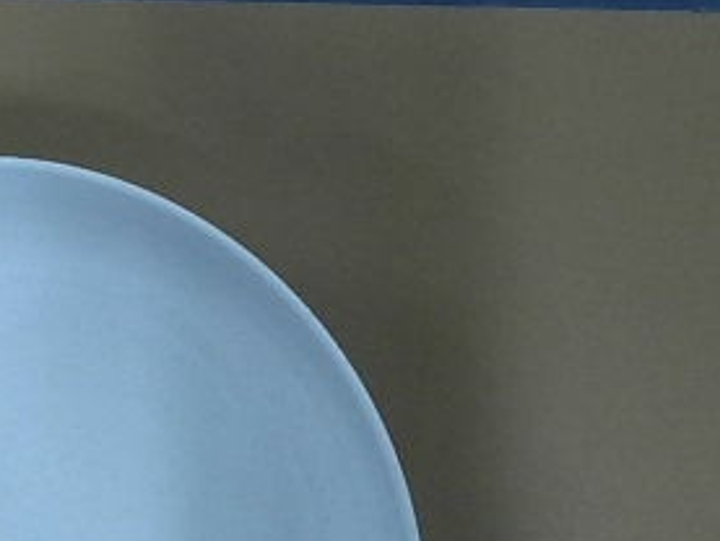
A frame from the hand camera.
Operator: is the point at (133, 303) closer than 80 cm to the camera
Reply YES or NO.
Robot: YES.
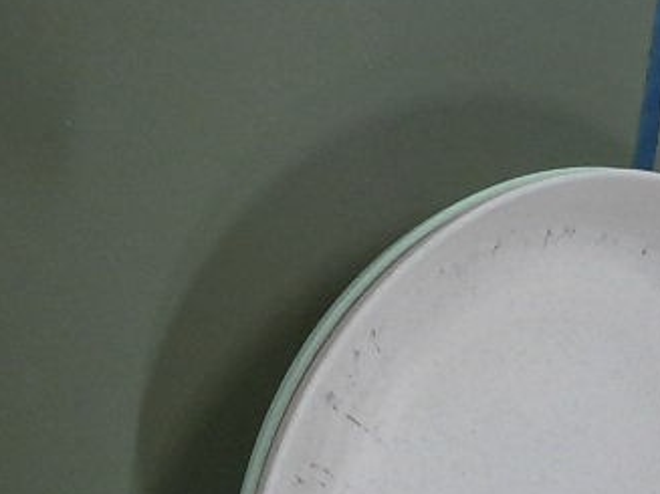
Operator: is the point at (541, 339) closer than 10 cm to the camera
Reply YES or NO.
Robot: NO.
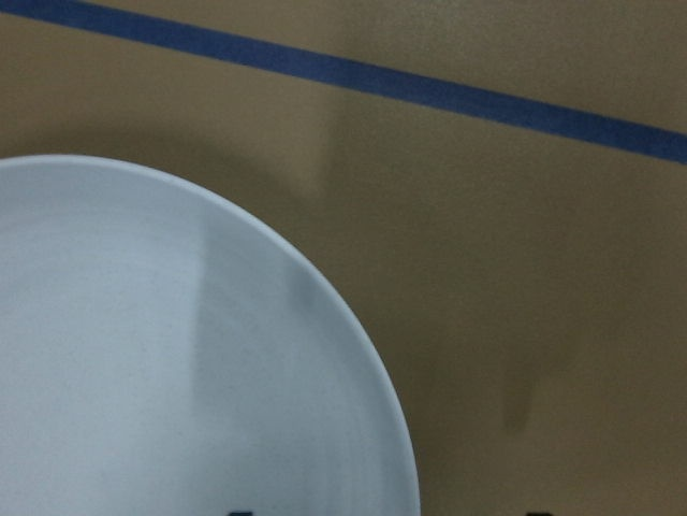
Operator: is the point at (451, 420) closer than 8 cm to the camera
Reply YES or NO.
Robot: NO.
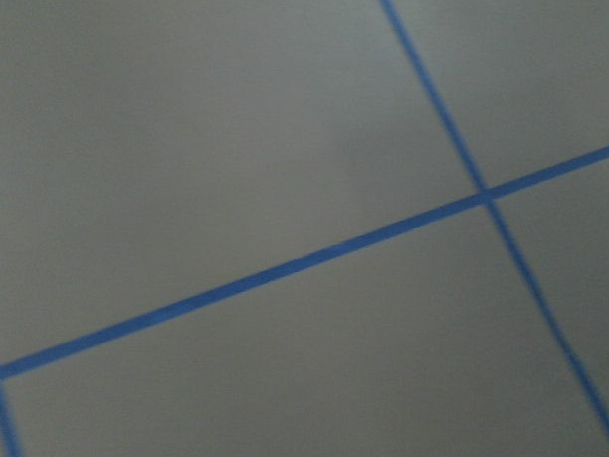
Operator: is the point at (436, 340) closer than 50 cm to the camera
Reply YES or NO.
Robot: YES.
